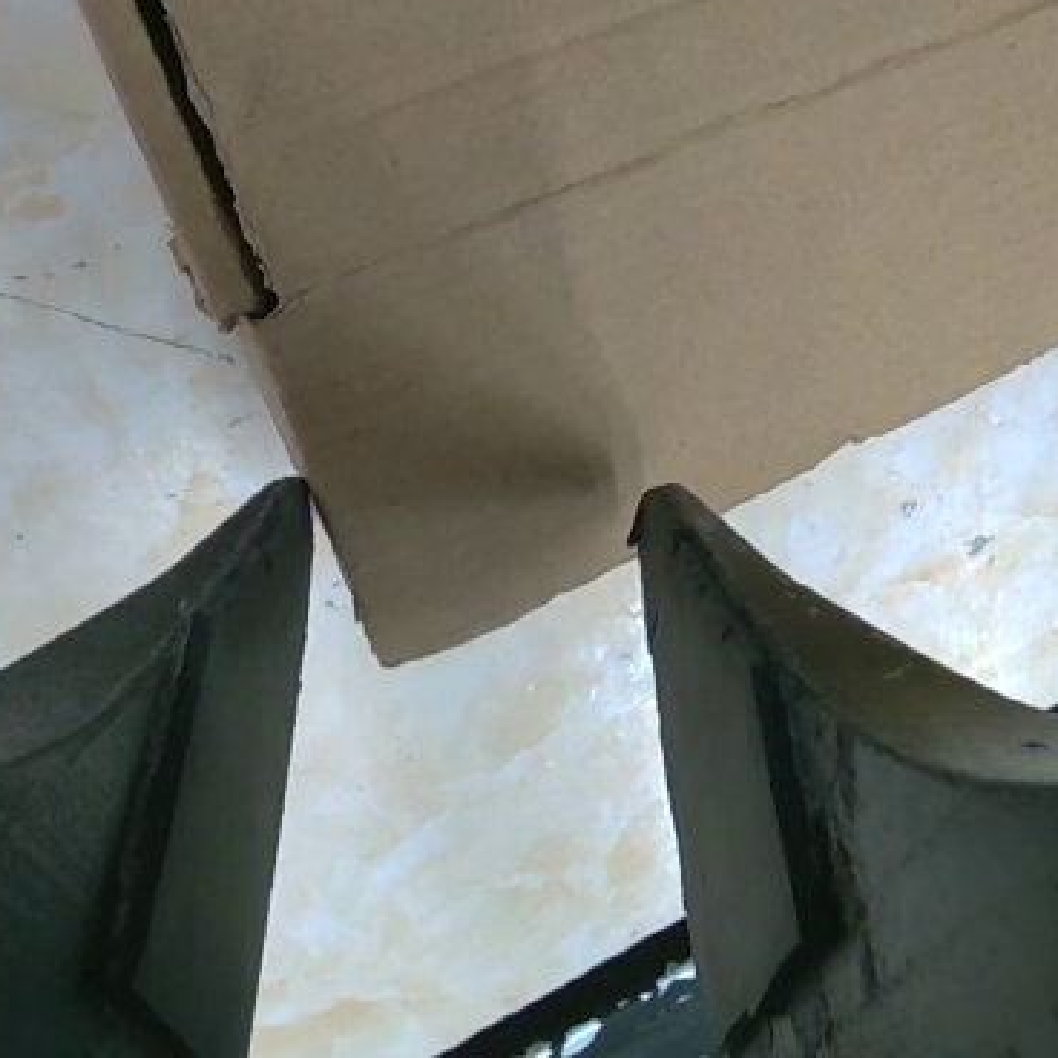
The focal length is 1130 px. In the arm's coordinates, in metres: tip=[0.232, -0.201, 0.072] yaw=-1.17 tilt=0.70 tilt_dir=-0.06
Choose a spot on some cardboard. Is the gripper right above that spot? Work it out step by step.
Cardboard: at (656, 81)
Spot straight below the gripper: (490, 514)
Error right in the image ~ 0.021 m
Error up in the image ~ 0.055 m
Image right, in the arm's axes = (cos(yaw), sin(yaw)) = (cos(-1.17), sin(-1.17)) = (0.390, -0.921)
Image up, in the arm's axes = (-sin(yaw), cos(yaw)) = (0.921, 0.390)
Move = error right * image right + error up * image up = 0.021 * (0.390, -0.921) + 0.055 * (0.921, 0.390) = (0.059, 0.002) m
New position = tip + move = (0.232, -0.201) + (0.059, 0.002) = (0.291, -0.199) m
Length of the move = sqrt(0.059**2 + 0.002**2) = 0.059 m
Lined up (within 0.02 m)? 0.059 >= 0.02, so no
